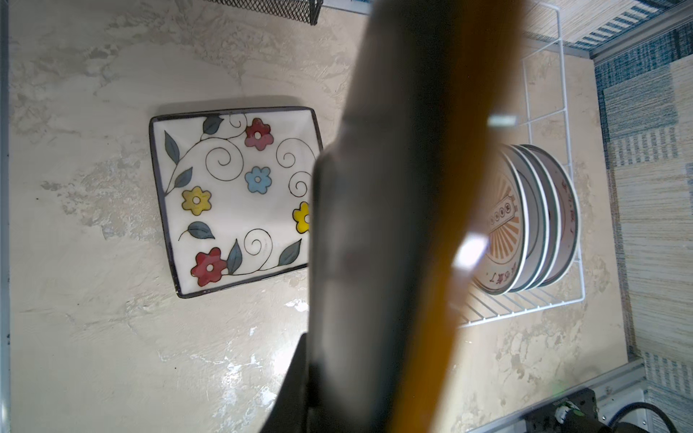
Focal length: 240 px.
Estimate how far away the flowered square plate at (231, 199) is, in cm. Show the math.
Real span: about 21.4 cm
Edge pixels: (232, 109), (251, 281)
Span in the image = sqrt((251 - 232)^2 + (281 - 109)^2) = 173 px
Distance = focal length * real span / span in the image = 240 * 21.4 / 173 = 29.7 cm
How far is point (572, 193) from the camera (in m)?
0.28
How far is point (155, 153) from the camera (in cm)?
29.6
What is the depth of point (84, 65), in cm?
30.2
